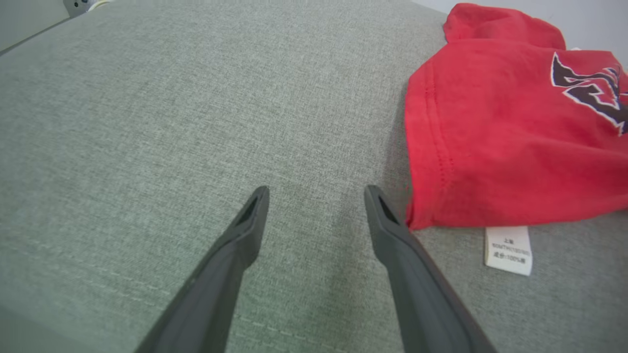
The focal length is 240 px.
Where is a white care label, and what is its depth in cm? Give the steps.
Position in the image: (508, 249)
Opposite edges: (508, 227), (508, 271)
Size in pixels = 271 − 227 = 44 px
Actual size ≈ 2.3 cm
Distance from the camera = focal length × actual size / size in pixels = 240 × 2.3 / 44 = 12.5 cm
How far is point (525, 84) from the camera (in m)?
0.15
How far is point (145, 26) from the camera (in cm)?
17.0
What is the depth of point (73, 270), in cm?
9.7
